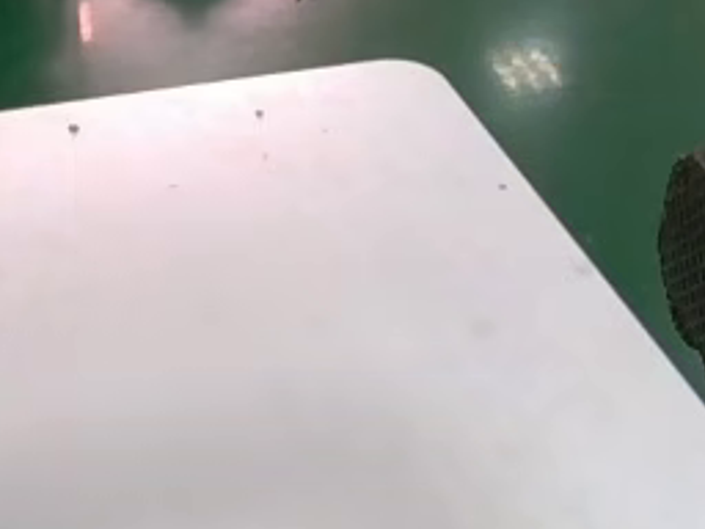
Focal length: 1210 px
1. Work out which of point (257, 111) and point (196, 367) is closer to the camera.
point (196, 367)
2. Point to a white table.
(232, 332)
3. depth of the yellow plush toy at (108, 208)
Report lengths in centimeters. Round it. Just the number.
not found
